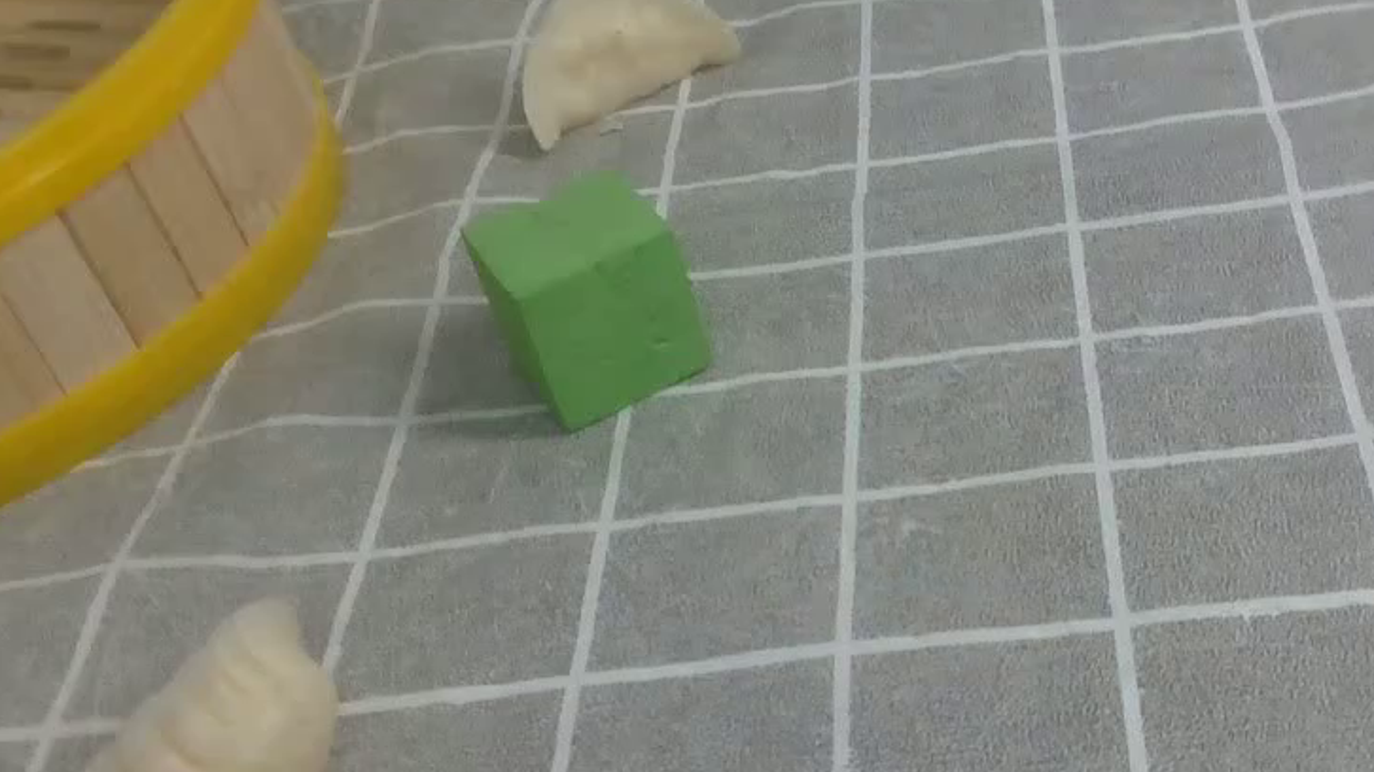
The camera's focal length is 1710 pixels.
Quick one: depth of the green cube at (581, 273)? Roughly 13.3 inches from the viewpoint.
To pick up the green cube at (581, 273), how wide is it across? About 1.5 inches.
